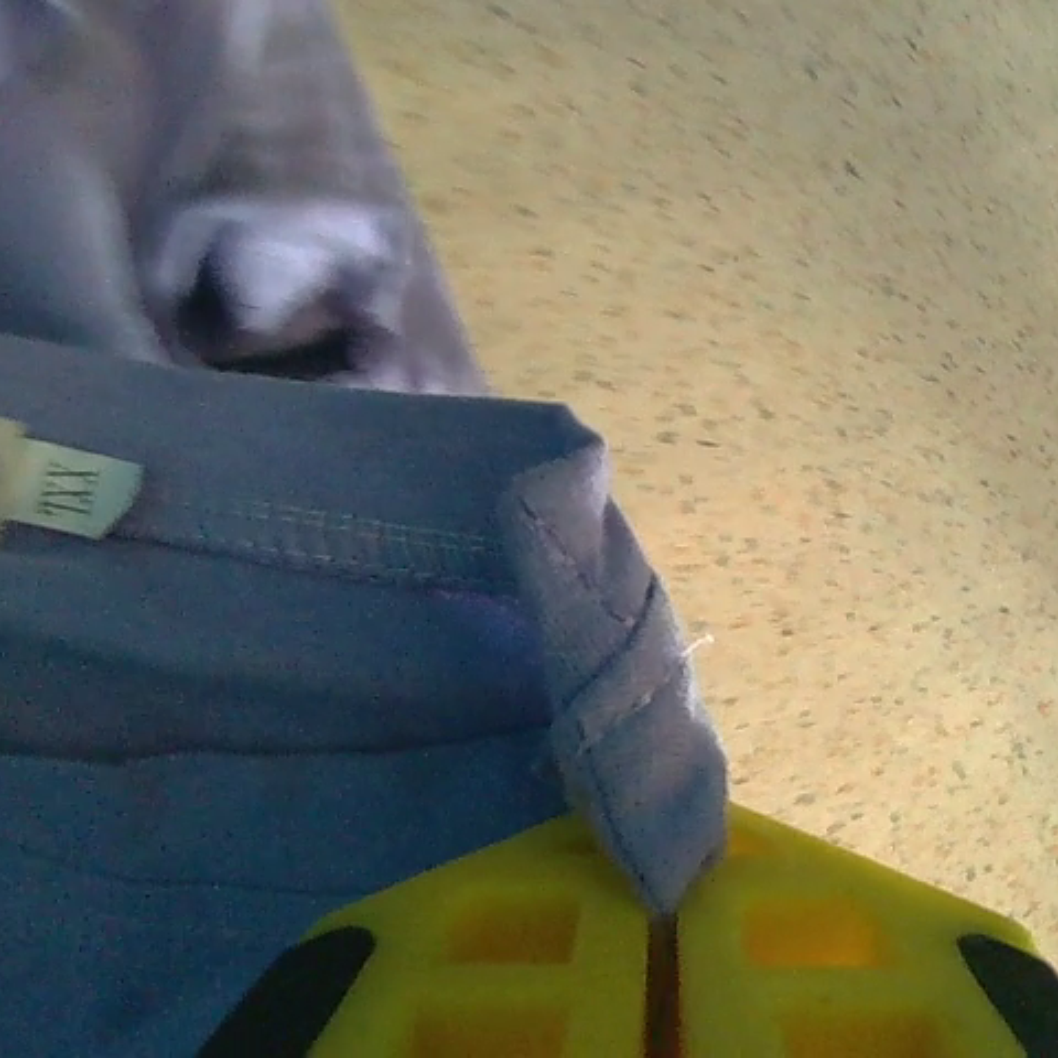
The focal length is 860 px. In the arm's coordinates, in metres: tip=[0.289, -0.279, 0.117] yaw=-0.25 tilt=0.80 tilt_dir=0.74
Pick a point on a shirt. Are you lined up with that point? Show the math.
Shirt: pixel (620, 706)
Going straight down, the gripper lands at: (568, 809)
Gap right in the picture ≈ -0.014 m, ignoring height (the point only appears right of the landing spot because of the viewpoint)
Gap up in the picture ≈ 0.016 m
Picture right, in the arm's axes = (cos(yaw), sin(yaw)) = (cos(-0.25), sin(-0.25)) = (0.969, -0.247)
Picture up, in the arm's axes = (-sin(yaw), cos(yaw)) = (0.247, 0.969)
Move = gap right × picture right + gap up × picture up = -0.014 × (0.969, -0.247) + 0.016 × (0.247, 0.969) = (-0.010, 0.019) m
New position = tip + move = (0.289, -0.279) + (-0.010, 0.019) = (0.279, -0.260) m
Distance to move = √((-0.010)² + 0.019²) = 0.021 m
Lined up (within 0.02 m)? 0.021 ≥ 0.02, so no
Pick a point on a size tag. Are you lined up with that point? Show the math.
Size tag: pixel (40, 490)
Going straight down, the gripper lands at: (568, 809)
Gap right in the picture ≈ -0.066 m
Gap up in the picture ≈ 0.042 m
Picture right, in the arm's axes = (cos(yaw), sin(yaw)) = (cos(-0.25), sin(-0.25)) = (0.969, -0.247)
Picture up, in the arm's axes = (-sin(yaw), cos(yaw)) = (0.247, 0.969)
Move = gap right × picture right + gap up × picture up = -0.066 × (0.969, -0.247) + 0.042 × (0.247, 0.969) = (-0.054, 0.057) m
New position = tip + move = (0.289, -0.279) + (-0.054, 0.057) = (0.235, -0.222) m
Distance to move = √((-0.054)² + 0.057²) = 0.079 m
Lined up (within 0.02 m)? 0.079 ≥ 0.02, so no
